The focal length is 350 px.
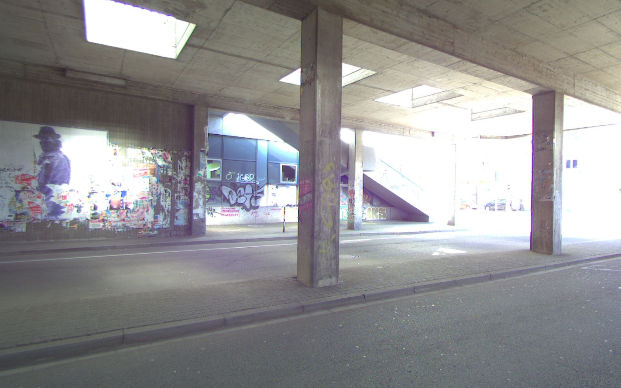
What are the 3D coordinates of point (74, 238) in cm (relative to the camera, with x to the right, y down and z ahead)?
(-701, 128, 1045)

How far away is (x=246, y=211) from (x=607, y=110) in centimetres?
1435

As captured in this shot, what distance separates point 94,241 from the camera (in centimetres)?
1013

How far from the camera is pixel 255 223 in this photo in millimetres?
16692

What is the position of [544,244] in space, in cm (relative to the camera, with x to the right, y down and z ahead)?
(600, 125, 891)

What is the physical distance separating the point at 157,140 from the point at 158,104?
3.90 feet

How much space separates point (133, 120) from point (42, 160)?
2.73 m

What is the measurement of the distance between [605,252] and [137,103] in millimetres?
14428

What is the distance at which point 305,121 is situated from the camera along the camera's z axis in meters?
5.32

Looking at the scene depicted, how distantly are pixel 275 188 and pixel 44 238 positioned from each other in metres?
9.81

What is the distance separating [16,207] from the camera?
32.8 ft

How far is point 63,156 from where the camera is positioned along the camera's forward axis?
10512 millimetres

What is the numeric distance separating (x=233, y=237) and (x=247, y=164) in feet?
19.5

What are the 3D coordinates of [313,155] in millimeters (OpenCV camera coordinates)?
(44, -557, 5214)

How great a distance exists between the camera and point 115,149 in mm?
11232

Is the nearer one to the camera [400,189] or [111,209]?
[111,209]

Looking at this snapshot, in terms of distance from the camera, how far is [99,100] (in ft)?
36.0

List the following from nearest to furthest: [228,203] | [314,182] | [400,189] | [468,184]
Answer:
[314,182]
[228,203]
[400,189]
[468,184]

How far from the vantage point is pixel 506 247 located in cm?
958

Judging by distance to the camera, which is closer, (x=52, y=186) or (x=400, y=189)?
(x=52, y=186)

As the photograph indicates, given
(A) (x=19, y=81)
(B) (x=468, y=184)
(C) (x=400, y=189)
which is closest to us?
(A) (x=19, y=81)

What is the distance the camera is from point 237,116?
16795mm
